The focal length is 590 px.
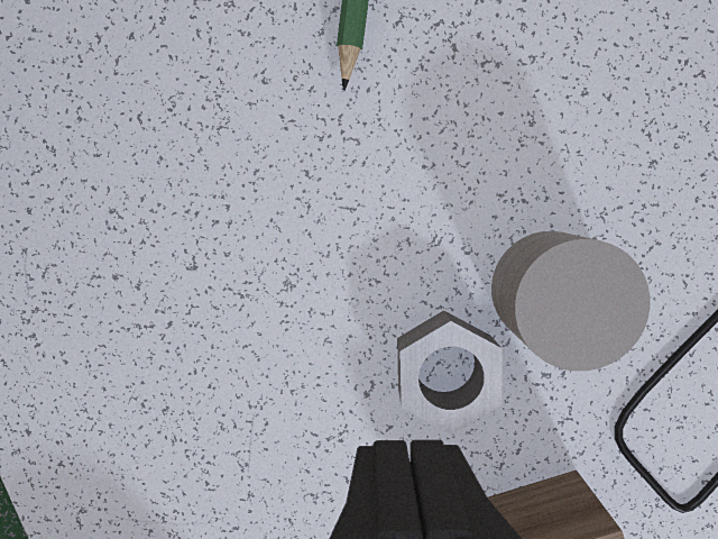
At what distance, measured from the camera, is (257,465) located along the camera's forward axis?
0.251 metres

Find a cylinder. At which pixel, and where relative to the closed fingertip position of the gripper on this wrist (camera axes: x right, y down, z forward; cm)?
(571, 299), offset (6.1, -3.8, 6.4)

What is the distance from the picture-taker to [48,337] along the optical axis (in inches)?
9.64

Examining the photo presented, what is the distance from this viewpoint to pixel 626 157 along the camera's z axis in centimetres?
23.3

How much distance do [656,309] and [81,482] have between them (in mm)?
252

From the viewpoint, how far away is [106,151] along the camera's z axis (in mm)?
234

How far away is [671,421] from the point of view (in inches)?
9.72

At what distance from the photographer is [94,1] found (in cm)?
22.7

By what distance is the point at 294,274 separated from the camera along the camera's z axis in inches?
9.46

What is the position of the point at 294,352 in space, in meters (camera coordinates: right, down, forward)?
(-0.027, 0.034, 0.245)

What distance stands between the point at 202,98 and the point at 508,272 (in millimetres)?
135

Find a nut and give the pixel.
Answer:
[458,400]

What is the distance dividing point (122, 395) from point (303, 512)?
9.1 centimetres

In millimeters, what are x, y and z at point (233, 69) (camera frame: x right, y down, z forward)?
(-49, -78, 230)

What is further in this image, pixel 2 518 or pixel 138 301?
pixel 2 518

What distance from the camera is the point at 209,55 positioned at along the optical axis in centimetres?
22.9

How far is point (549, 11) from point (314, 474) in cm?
20.8

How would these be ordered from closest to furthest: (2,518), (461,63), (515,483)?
(461,63)
(515,483)
(2,518)
